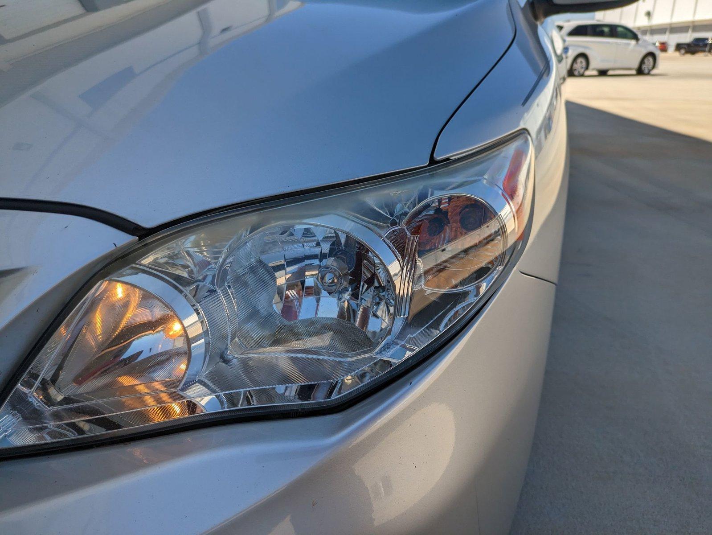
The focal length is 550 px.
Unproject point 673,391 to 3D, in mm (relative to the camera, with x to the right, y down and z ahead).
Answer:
(1088, 423, 1872)

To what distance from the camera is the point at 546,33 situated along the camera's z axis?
1.92 meters

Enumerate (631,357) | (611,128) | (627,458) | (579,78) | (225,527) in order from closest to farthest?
(225,527) → (627,458) → (631,357) → (611,128) → (579,78)

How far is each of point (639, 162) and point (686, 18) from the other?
153ft

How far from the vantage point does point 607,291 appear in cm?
262

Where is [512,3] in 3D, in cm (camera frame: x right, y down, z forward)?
(38, -65, 134)

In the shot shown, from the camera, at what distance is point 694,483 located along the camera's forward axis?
58.4 inches

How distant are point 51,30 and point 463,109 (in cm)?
75

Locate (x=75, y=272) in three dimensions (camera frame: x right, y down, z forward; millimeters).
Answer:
(-350, 6, 682)

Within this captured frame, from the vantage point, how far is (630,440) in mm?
1642

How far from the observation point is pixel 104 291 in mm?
706

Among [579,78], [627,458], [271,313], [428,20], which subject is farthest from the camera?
[579,78]

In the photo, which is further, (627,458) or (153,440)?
(627,458)

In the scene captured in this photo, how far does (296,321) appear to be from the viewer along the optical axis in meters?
0.77

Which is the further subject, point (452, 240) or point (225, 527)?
point (452, 240)

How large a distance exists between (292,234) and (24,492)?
44 centimetres

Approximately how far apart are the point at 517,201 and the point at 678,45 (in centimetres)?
4085

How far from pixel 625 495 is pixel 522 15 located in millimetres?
1276

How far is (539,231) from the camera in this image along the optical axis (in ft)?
3.17

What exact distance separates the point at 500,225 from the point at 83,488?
642 millimetres

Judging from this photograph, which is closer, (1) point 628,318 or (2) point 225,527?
(2) point 225,527

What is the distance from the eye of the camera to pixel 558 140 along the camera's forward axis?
131 centimetres

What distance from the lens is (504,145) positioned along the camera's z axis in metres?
0.86
